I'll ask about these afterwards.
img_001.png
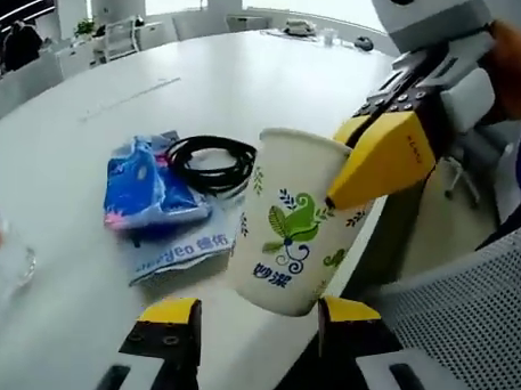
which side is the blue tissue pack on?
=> Left
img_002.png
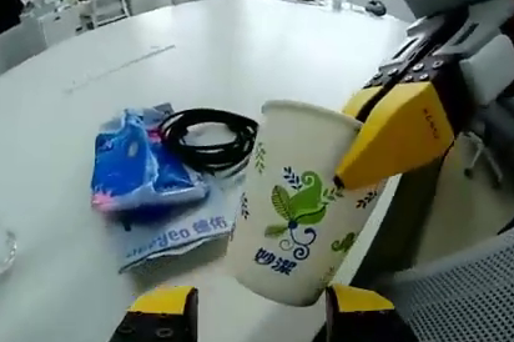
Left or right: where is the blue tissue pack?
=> Left
